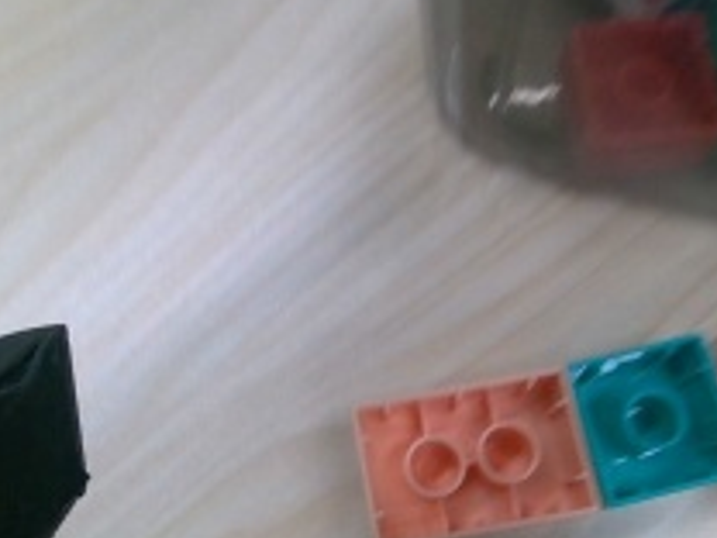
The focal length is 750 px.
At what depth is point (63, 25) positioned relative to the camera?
23.1 cm

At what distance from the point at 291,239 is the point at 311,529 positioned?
7.5 cm

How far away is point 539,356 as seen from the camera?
187mm

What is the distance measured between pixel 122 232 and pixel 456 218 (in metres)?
0.091

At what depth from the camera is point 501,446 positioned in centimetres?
16.1

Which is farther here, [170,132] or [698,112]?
[170,132]

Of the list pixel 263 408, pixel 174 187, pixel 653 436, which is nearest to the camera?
pixel 653 436

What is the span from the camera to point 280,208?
0.205m

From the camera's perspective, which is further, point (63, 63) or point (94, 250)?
point (63, 63)

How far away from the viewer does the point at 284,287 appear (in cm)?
19.7

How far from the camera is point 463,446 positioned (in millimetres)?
162

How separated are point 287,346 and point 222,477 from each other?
0.120ft

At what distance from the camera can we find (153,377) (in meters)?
0.191

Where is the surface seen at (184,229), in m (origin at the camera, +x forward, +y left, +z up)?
(0.205, 0.047, 0.011)

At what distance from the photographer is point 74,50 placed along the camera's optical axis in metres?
0.227

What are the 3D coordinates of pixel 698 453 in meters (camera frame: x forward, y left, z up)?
(0.161, -0.074, -0.040)

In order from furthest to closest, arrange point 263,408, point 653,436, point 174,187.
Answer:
point 174,187 → point 263,408 → point 653,436

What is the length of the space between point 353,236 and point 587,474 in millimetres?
86

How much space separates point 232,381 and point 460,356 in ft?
0.191

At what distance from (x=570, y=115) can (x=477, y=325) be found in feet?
0.200

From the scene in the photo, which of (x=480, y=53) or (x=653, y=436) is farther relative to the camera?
(x=480, y=53)

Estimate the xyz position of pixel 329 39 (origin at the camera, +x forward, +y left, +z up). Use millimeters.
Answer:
(223, 8, 67)

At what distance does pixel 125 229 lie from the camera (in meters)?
0.206
